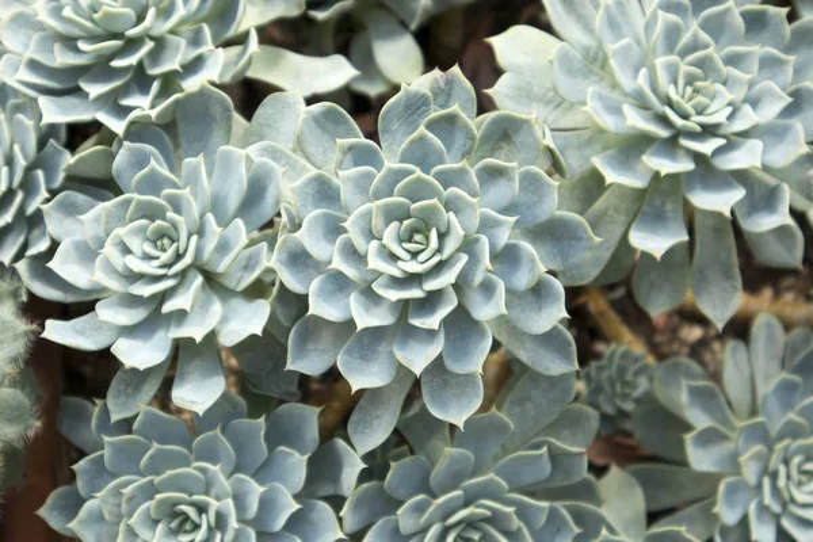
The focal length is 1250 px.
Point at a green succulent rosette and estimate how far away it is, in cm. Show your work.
Location: (420, 248)
Edges: (331, 105), (477, 405)
Size in the image = sqrt((477 - 331)^2 + (405 - 105)^2) = 334 px
True size ≈ 11.5 cm
Depth = focal length * true size / size in the image = 1250 * 11.5 / 334 = 43.0 cm
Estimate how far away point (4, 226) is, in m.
0.460
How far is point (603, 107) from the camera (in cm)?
45.2
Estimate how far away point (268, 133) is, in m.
0.457
